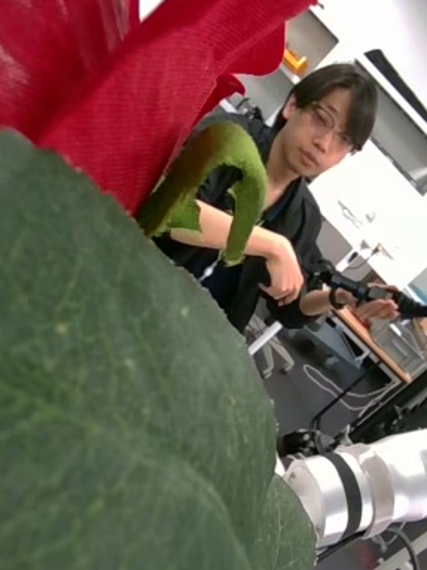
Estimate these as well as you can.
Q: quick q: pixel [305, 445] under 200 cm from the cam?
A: Yes
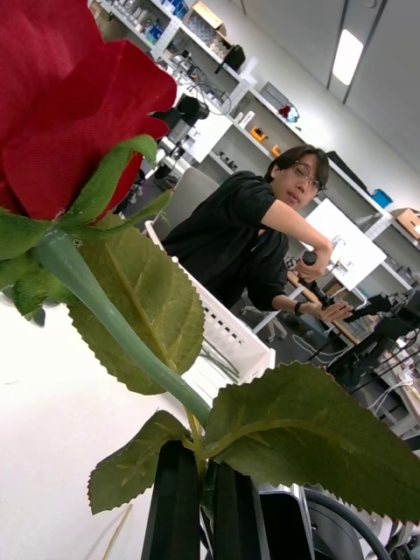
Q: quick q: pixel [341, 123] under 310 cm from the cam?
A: No
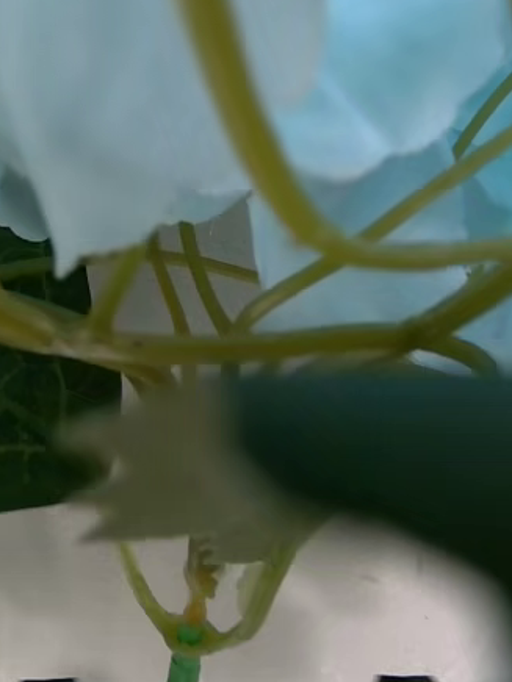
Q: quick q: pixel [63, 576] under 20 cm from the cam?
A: Yes
